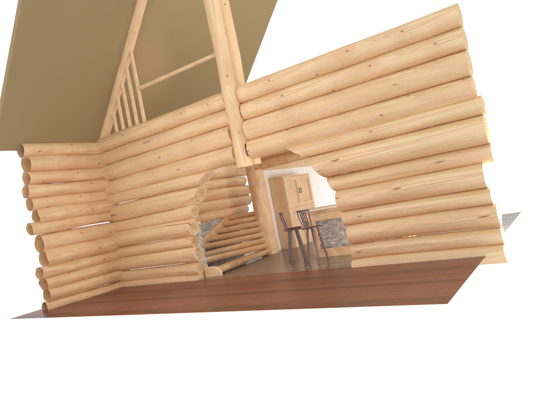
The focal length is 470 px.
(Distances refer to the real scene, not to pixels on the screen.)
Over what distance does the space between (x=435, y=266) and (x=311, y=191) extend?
8.88 metres

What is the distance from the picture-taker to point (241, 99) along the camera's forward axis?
1105cm

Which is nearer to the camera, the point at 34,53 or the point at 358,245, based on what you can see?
the point at 358,245

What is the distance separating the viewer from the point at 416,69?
344 inches

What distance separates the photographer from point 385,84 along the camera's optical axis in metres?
9.03

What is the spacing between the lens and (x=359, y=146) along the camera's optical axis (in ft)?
31.3

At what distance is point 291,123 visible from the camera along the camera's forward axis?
10.3 meters

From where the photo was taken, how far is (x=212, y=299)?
9.23m

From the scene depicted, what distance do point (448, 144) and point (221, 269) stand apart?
6684mm

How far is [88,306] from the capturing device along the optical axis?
11396 mm

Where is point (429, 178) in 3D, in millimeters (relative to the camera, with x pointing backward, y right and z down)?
(-8777, 2984, -450)

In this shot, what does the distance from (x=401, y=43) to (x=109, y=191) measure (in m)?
9.26

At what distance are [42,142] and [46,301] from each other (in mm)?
4232

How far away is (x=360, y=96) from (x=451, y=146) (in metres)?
2.04

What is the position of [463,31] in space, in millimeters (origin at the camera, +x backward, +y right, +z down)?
(-8432, 3475, -3076)

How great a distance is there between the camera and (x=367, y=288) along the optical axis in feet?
24.8

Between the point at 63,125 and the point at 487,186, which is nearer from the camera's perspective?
the point at 487,186

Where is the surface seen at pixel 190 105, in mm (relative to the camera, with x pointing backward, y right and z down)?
(-11957, -2043, -2488)

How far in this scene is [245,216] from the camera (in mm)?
15488

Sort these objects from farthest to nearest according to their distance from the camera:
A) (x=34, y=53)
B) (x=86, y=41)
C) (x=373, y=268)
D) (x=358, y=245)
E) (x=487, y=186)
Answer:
(x=86, y=41) → (x=34, y=53) → (x=358, y=245) → (x=373, y=268) → (x=487, y=186)

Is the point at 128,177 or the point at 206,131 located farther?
the point at 128,177

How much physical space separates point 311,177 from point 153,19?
8228mm

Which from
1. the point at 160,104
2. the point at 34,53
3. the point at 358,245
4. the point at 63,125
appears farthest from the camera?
the point at 160,104
